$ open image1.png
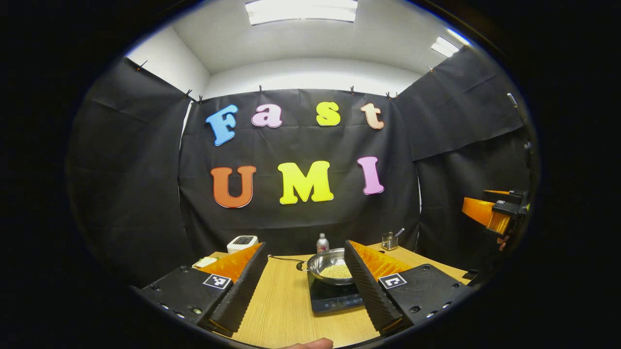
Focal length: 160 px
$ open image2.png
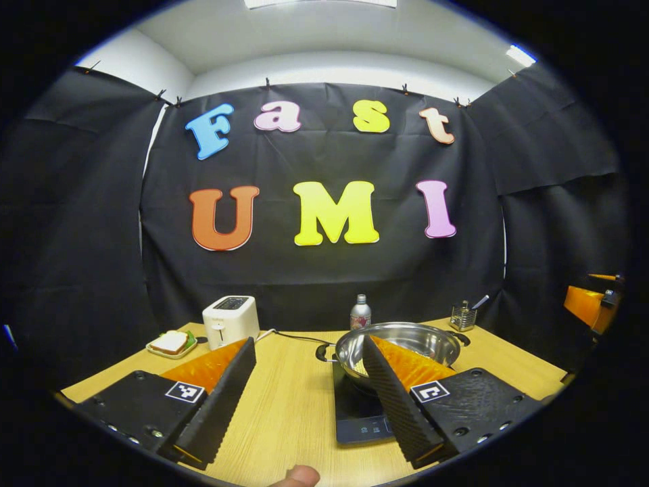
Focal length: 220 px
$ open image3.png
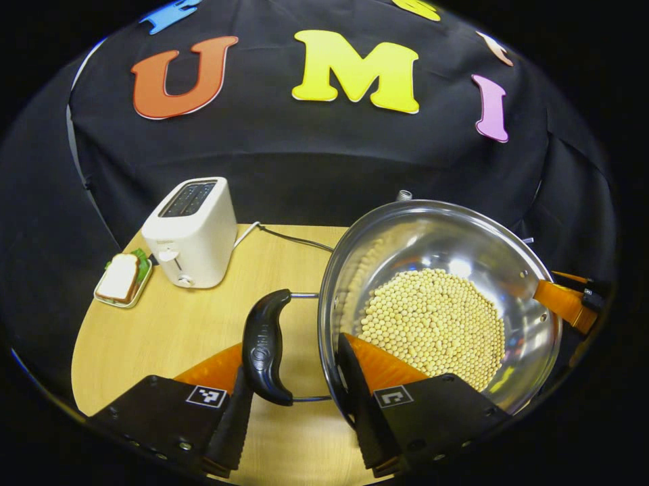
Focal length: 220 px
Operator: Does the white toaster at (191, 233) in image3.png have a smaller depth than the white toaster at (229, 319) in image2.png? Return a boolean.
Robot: true
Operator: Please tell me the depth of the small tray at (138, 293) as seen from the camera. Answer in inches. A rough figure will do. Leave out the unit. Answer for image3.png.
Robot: 12
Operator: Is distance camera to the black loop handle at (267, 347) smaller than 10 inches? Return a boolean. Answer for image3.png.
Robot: true
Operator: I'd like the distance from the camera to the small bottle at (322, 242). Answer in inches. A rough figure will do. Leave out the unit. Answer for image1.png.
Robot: 26
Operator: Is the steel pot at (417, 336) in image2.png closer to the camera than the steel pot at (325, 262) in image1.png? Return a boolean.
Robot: true
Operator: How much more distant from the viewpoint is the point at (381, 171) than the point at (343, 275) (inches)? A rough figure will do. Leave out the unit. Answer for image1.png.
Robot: 24
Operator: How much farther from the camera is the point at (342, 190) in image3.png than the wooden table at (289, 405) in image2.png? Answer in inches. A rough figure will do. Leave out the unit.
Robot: 12
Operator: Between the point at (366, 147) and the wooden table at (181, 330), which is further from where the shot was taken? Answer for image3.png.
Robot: point at (366, 147)
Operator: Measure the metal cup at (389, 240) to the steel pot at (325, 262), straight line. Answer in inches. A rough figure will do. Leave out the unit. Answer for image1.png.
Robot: 15
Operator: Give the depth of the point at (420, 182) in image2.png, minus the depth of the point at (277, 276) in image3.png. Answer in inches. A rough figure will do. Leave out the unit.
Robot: 19
